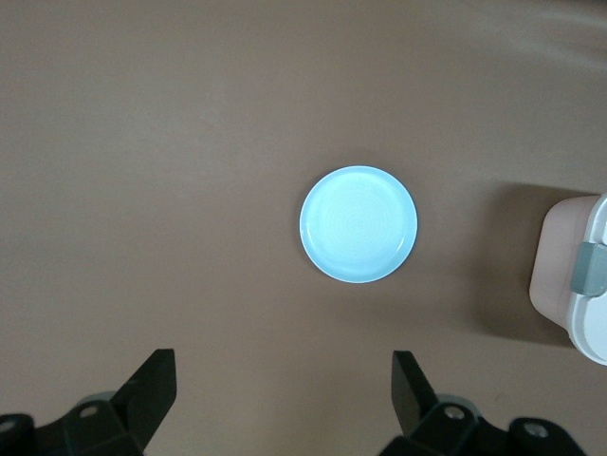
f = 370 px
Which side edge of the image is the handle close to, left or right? right
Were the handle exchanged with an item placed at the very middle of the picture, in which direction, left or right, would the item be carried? right
